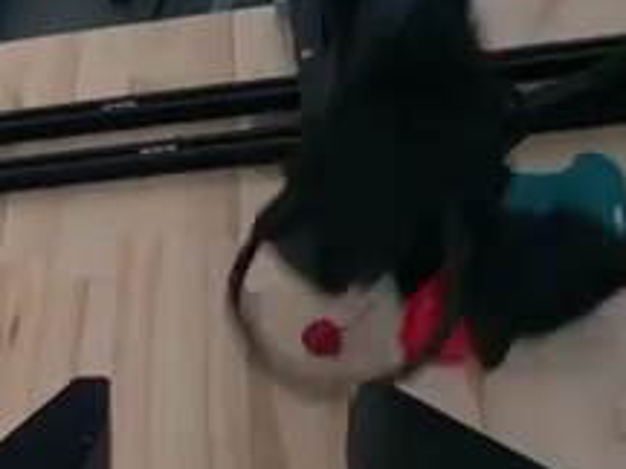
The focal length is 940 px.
In this image, the depth of pixel (88, 1) is roughly 233.3 cm.
Seen from the camera, pixel (82, 461) lies at a depth of 8.0 cm.
Between pixel (152, 59) and pixel (433, 178), the more distant from the lens is pixel (152, 59).
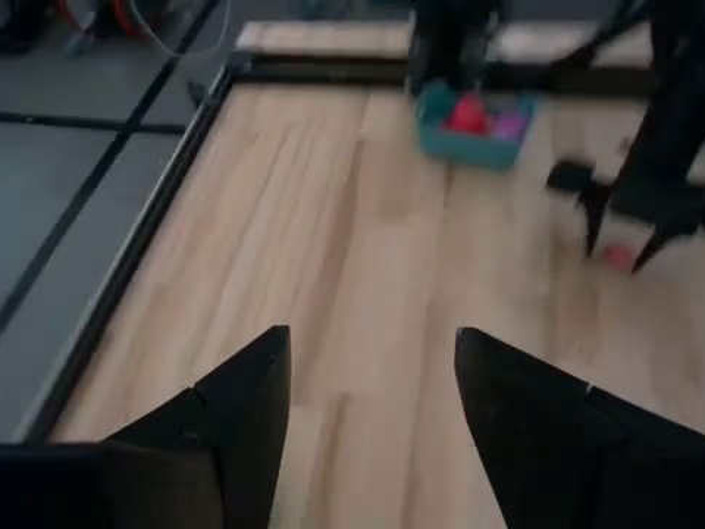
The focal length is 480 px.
In this image, the depth of pixel (176, 182) is roughly 71.2 cm.
Seen from the camera, pixel (483, 84) lies at a depth of 75.8 cm.
Between pixel (444, 41) and pixel (348, 448), the more distant from the lens is pixel (444, 41).
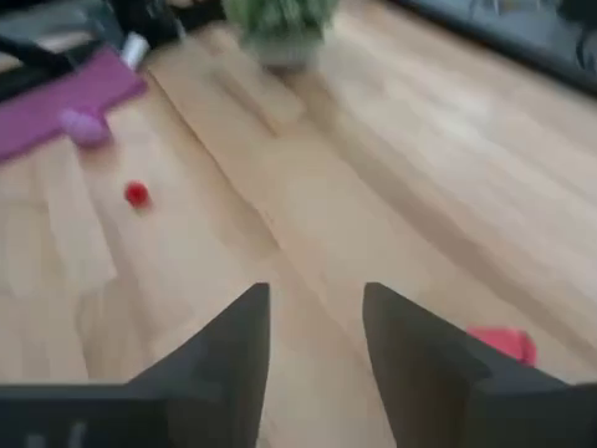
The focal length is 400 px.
In this image, the depth of pixel (449, 304) is roughly 31.8 cm.
Seen from the camera, pixel (36, 301) lies at a depth of 35.4 cm.
Between pixel (319, 355) and pixel (425, 64), the more distant from the lens is pixel (425, 64).
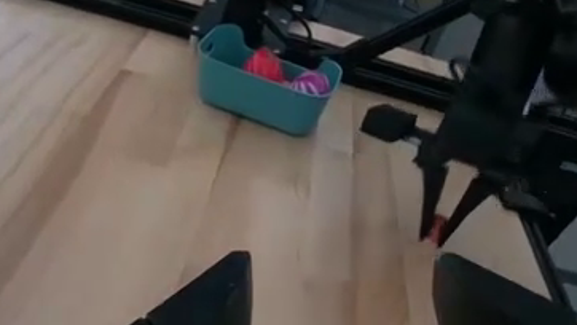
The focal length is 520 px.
In this image, the depth of pixel (286, 15) is roughly 78.4 cm.
Seen from the camera, pixel (565, 31) lies at a depth of 38.1 cm.
Between pixel (265, 219) and pixel (192, 78), the more distant from the lens is pixel (192, 78).
